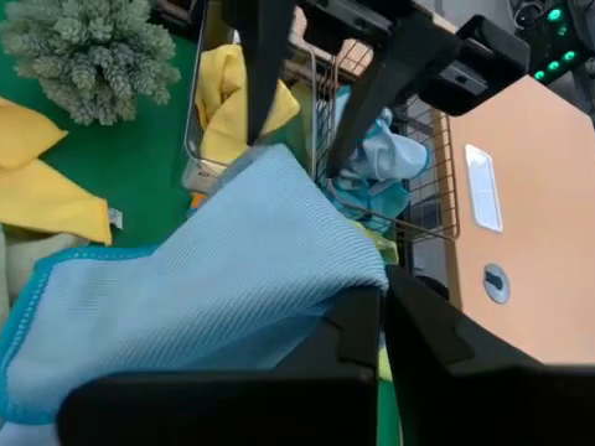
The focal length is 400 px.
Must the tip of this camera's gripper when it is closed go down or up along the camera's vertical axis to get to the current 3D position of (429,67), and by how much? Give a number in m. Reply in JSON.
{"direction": "up", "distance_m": 0.093}

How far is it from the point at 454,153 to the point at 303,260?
794 mm

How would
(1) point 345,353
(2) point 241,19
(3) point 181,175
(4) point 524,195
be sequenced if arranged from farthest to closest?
(4) point 524,195 > (3) point 181,175 > (2) point 241,19 > (1) point 345,353

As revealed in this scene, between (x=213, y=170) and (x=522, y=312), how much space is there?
2.096 feet

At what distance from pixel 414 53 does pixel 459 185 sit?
2.157ft

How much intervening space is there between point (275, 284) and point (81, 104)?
0.41 m

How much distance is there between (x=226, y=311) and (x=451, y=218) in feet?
2.31

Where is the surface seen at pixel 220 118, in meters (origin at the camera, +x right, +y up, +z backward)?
(-0.094, 0.129, -0.506)

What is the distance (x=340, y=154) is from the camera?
189 mm

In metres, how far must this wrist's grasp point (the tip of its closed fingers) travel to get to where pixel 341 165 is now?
0.10

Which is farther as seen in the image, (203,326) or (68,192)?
(68,192)

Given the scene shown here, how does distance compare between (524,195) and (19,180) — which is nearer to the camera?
(19,180)

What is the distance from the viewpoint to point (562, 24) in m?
2.99

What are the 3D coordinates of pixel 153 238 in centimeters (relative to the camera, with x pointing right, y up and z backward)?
(-16.5, -1.8, -48.0)

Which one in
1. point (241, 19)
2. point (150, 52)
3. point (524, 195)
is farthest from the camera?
point (524, 195)

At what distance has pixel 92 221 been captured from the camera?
1.320ft

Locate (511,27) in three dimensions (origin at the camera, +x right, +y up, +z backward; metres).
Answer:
(1.906, 1.742, -3.394)

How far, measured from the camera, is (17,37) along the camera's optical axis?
15.02 inches

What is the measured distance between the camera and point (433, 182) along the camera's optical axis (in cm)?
76.2

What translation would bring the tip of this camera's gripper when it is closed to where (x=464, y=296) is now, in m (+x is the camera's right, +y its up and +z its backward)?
(0.269, -0.109, -0.564)

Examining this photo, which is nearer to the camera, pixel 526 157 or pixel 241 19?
pixel 241 19

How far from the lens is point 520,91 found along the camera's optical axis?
108.0cm

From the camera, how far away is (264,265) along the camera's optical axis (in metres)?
0.11

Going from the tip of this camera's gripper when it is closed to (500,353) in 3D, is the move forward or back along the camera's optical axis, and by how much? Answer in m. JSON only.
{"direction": "back", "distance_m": 0.049}

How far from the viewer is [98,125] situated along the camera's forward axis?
19.13 inches

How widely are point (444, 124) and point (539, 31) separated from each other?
320.2cm

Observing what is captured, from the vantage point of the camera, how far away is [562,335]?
773mm
